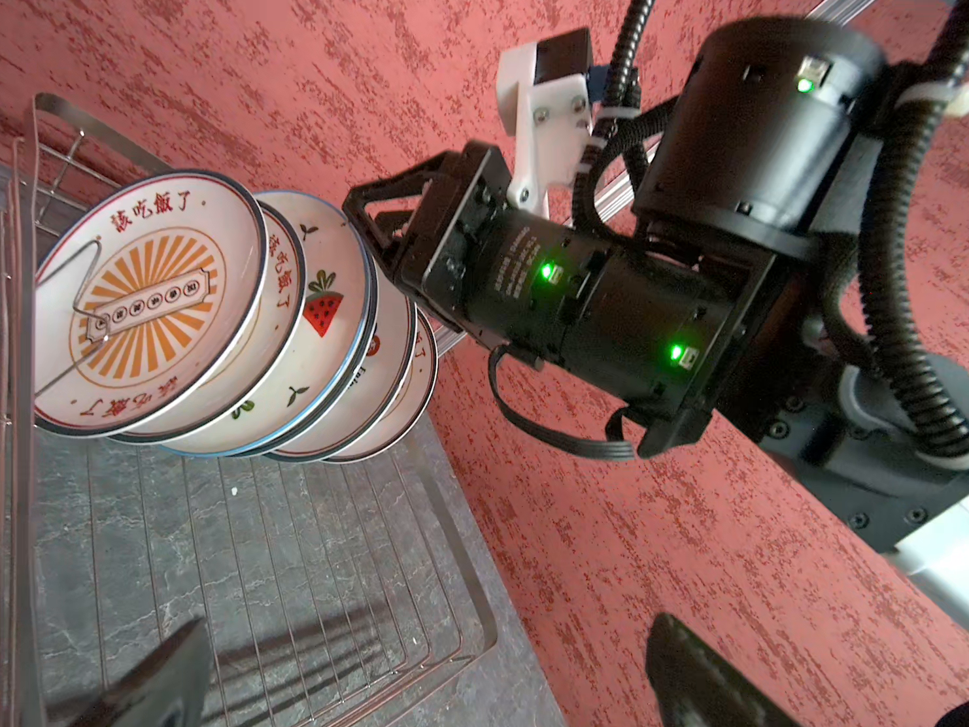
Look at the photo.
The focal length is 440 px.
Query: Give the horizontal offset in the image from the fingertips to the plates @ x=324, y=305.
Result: 0.075 m left
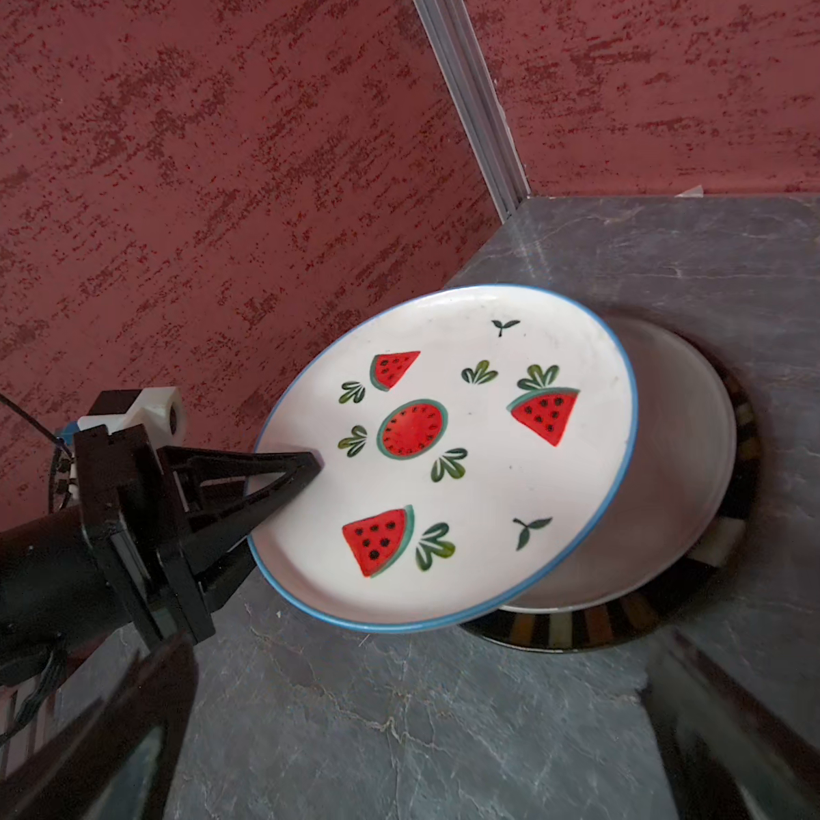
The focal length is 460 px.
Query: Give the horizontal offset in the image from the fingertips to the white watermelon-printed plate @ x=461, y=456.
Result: 0.022 m right
